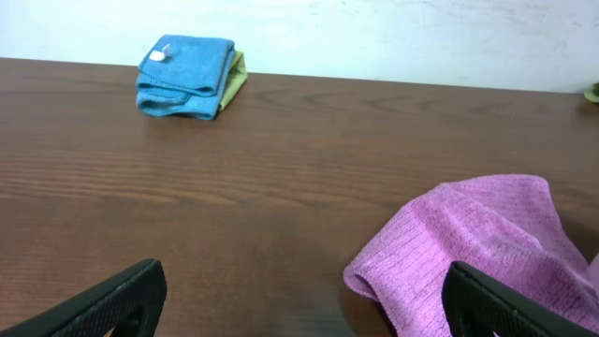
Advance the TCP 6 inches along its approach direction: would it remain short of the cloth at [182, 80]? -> yep
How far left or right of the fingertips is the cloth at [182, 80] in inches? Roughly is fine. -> 7 left
